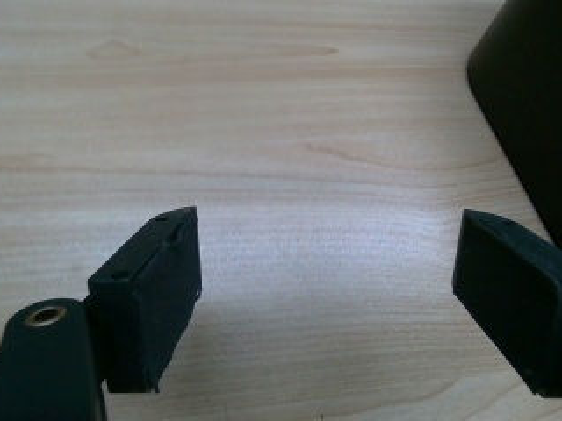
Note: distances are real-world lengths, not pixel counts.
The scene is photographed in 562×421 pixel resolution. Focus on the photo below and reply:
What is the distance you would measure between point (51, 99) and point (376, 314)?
5.93 inches

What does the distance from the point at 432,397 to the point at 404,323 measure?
0.024 m

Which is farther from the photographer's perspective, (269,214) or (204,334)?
(269,214)

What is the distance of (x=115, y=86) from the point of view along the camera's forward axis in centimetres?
16.0

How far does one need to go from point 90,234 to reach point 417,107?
0.486ft

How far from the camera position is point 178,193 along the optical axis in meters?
0.141

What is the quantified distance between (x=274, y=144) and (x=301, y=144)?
0.011 metres

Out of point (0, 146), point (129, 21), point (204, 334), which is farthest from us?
point (129, 21)

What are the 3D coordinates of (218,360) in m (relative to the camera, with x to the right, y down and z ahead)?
(-0.019, 0.046, 0.117)

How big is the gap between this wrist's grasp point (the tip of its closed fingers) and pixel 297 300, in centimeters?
3.0

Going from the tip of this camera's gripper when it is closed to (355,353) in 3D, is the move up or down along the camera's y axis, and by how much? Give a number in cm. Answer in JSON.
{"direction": "down", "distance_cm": 4.0}

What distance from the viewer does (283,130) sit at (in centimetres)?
16.1

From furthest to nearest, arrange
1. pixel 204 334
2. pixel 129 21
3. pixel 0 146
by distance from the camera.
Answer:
1. pixel 129 21
2. pixel 0 146
3. pixel 204 334

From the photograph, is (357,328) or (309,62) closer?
(357,328)

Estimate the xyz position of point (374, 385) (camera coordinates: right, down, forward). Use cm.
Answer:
(3.0, 5.5, 11.9)

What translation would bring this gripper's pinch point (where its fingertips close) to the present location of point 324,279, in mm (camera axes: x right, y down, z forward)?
(2, 18, 21)

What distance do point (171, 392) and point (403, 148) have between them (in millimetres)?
129

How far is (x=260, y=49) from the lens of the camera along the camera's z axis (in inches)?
7.12

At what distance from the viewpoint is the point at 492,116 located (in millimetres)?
174

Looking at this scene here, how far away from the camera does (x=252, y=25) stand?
18.8 cm

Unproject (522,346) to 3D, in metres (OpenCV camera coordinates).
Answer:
(0.046, 0.026, 0.072)

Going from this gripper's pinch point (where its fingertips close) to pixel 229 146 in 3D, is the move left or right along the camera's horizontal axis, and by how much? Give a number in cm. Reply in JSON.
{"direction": "left", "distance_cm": 3.4}

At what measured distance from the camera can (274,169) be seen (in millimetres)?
151

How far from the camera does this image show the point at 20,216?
130 millimetres

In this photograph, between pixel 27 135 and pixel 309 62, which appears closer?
pixel 27 135

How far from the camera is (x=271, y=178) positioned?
149mm

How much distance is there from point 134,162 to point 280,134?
59 millimetres
